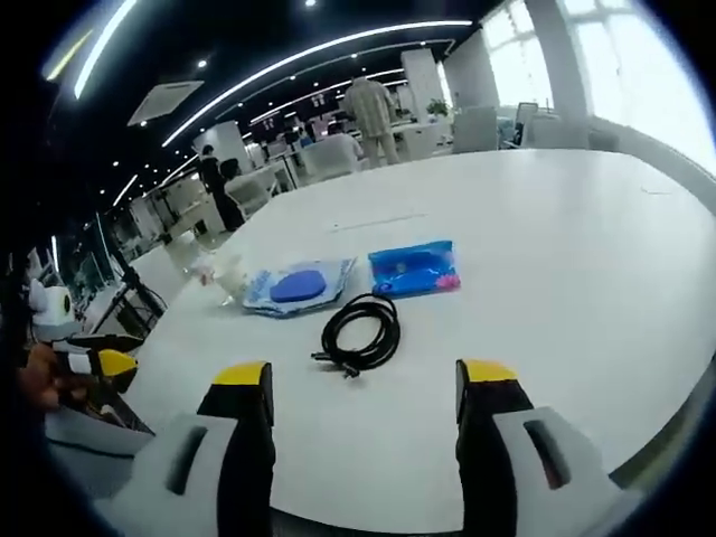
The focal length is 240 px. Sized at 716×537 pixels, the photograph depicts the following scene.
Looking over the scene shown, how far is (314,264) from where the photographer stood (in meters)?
0.443

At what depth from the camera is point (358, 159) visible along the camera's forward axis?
2334 mm

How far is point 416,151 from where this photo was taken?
108.79 inches

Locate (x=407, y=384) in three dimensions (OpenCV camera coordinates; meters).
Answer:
(0.048, 0.126, 0.223)

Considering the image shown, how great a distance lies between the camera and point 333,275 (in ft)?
1.322

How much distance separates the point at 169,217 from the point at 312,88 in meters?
4.534

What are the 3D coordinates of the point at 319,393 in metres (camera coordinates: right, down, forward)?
(-0.049, 0.148, 0.239)

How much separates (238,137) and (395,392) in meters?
6.127

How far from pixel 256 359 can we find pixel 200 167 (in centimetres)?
369.2

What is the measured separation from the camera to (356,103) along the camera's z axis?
7.280ft

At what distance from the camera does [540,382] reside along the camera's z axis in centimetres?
16.6

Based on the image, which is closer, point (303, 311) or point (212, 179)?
point (303, 311)

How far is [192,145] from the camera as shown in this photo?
4.054 metres

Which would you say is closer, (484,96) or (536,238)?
(536,238)

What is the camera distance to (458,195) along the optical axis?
1.893 ft

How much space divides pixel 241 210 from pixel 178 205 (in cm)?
320.9

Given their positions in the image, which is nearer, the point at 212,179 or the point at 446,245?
the point at 446,245
